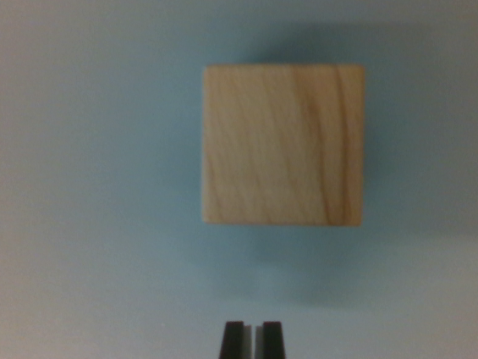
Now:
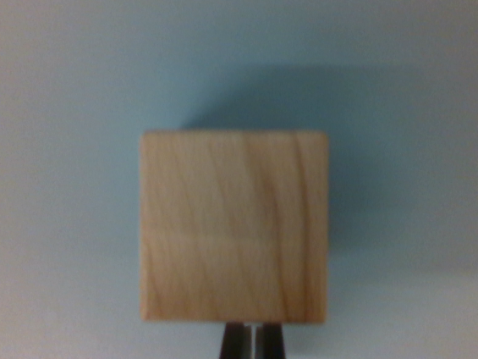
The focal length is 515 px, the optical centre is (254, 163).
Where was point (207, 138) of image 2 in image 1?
[262, 69]
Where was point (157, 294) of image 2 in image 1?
[218, 200]
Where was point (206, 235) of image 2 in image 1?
[259, 151]
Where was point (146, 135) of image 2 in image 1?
[210, 66]
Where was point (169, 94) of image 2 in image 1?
[216, 48]
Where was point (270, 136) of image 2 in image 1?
[315, 67]
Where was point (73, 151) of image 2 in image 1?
[132, 98]
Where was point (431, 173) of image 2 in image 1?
[447, 119]
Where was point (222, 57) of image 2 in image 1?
[263, 16]
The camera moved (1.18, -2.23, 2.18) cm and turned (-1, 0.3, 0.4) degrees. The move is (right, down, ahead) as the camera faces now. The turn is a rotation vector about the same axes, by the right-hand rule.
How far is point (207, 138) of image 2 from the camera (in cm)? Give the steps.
In image 1: (262, 69)
Lens distortion: small
Corrected for the turn = (262, 69) rotated by (1, -0.3, -0.4) degrees = (259, 60)
Disparity in y = 60 - 138 = -78 px
Pixels from centre = 60 - 163 = -103 px
Depth = (focal length · move down - pixels from centre · move ahead) / disparity = (515 · (-2.23) - (-103) · 2.18) / (-78) = (-1148.45 - (-224.54)) / (-78) = -923.91 / (-78) = 11.8 cm
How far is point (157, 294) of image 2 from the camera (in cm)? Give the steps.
In image 1: (218, 200)
Lens distortion: small
Corrected for the turn = (218, 200) rotated by (1, -0.3, -0.4) degrees = (216, 191)
Disparity in y = 191 - 294 = -103 px
Pixels from centre = 191 - 163 = 28 px
Depth = (focal length · move down - pixels from centre · move ahead) / disparity = (515 · (-2.23) - 28 · 2.18) / (-103) = (-1148.45 - 61.04) / (-103) = -1209.49 / (-103) = 11.7 cm
